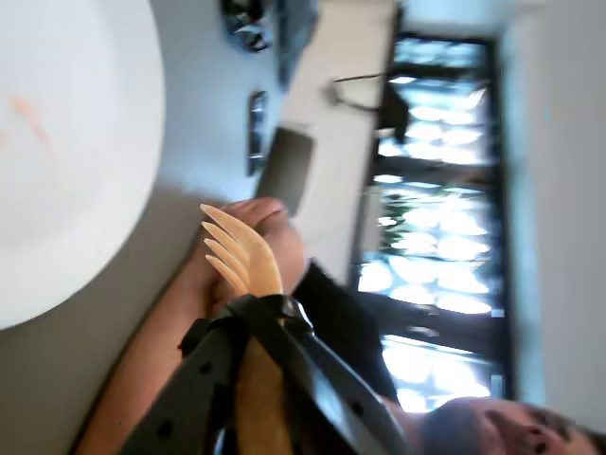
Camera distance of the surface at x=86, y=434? Estimated at 7.6 inches.
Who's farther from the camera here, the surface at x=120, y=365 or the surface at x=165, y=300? The surface at x=165, y=300 is further away.
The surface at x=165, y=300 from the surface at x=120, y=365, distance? 2.0 inches or so.
